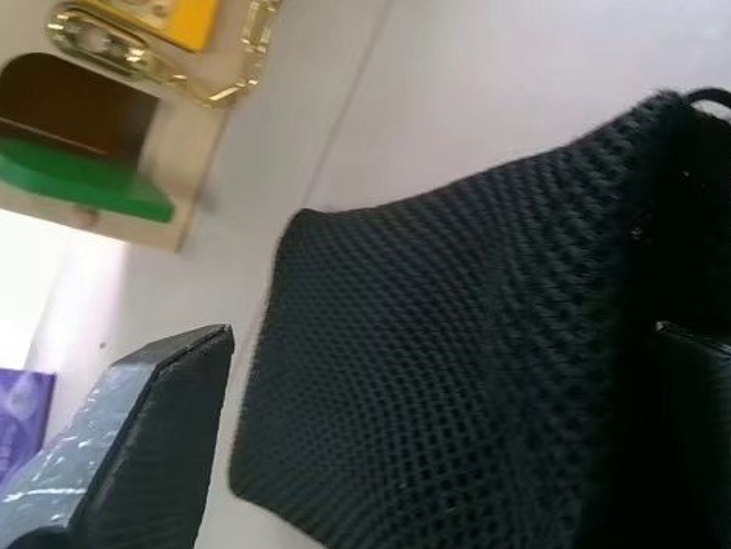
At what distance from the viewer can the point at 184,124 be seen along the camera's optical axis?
0.27 m

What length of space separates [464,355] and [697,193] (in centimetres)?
5.0

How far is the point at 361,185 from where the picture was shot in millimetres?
197

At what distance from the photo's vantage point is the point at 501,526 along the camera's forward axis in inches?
3.74

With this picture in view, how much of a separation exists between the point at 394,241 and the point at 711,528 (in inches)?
3.71

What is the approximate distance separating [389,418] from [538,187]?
0.06 m

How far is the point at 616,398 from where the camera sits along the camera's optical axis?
8.3 cm

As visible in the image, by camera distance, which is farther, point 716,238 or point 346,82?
point 346,82

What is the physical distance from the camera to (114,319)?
374mm

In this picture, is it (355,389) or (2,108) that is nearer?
(355,389)

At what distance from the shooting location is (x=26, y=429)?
397 mm

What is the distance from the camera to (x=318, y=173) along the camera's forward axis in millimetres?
222

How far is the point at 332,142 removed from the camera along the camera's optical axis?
219 mm

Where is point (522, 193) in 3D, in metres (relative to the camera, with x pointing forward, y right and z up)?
(0.111, 0.028, 0.015)

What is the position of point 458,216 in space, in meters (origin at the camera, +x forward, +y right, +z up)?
(0.133, 0.020, 0.013)

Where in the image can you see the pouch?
(509, 387)

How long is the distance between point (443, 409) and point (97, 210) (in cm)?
20.3

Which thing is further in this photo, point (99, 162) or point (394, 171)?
point (99, 162)
